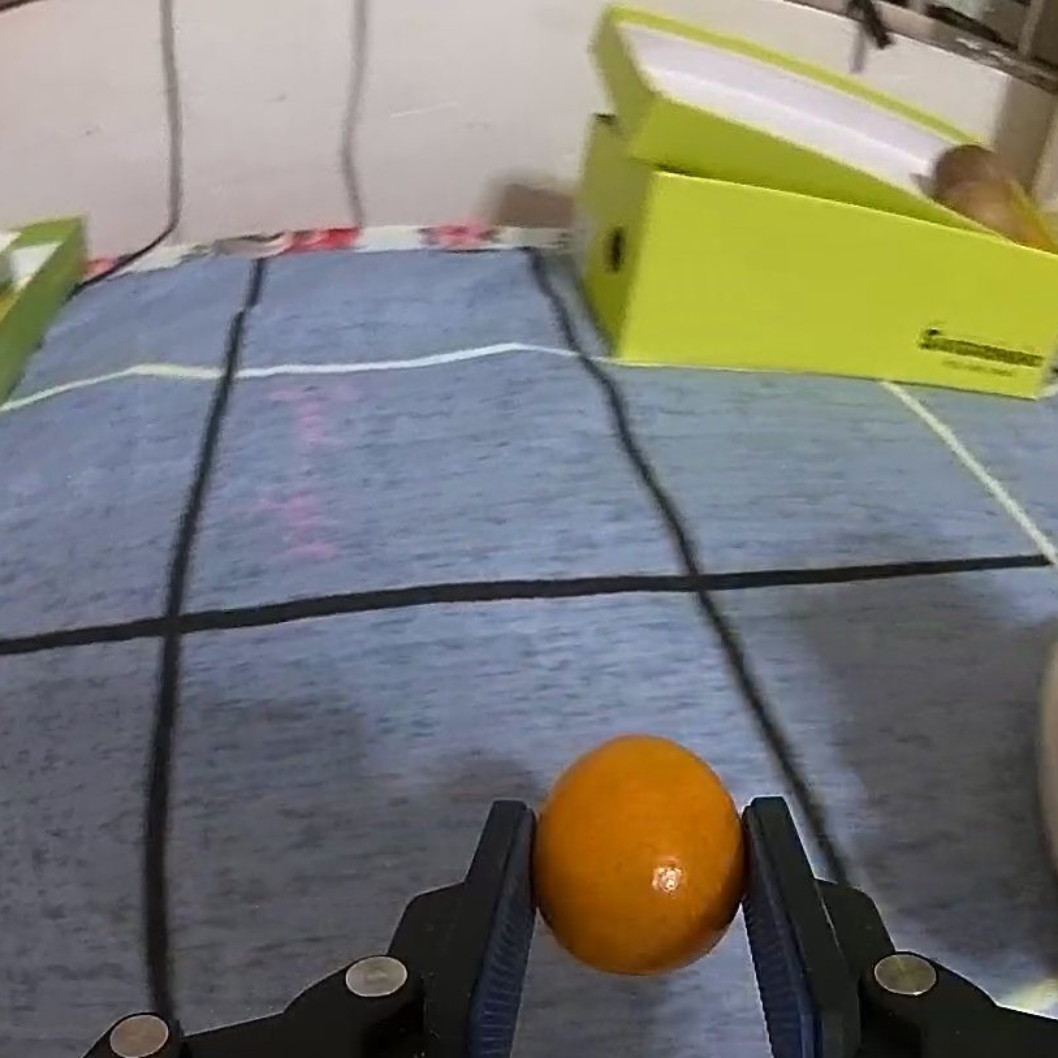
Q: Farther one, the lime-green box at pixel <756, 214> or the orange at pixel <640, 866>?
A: The lime-green box.
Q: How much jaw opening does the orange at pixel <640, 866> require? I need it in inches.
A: 1.1 inches.
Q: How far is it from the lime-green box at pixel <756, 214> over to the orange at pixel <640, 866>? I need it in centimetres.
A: 31.0 centimetres.
